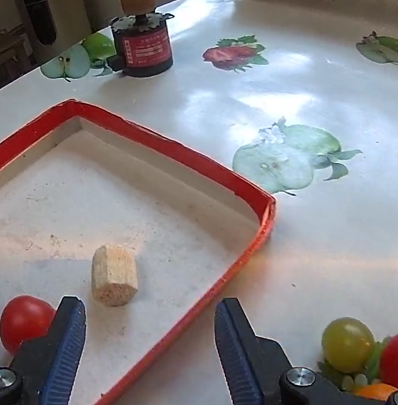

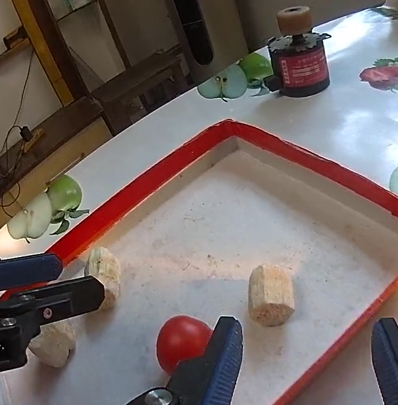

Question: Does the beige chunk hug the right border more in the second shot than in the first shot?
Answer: yes

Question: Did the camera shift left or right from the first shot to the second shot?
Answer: left

